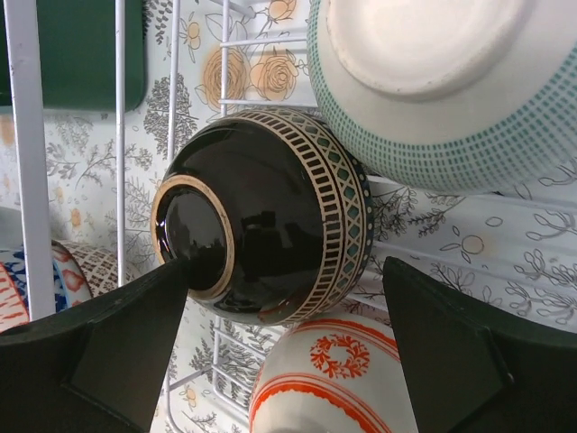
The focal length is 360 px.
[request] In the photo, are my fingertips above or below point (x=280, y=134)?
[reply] Below
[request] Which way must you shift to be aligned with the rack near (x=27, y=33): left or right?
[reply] Left
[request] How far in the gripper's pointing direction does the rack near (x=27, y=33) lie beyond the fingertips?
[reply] 0.061 metres
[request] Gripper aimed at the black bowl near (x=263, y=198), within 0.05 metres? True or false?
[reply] True
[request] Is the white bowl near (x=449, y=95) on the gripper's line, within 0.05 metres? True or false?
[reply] False
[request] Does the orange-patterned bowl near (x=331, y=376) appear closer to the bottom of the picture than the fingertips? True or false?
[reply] True
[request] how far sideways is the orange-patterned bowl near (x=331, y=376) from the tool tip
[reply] 0.019 metres right
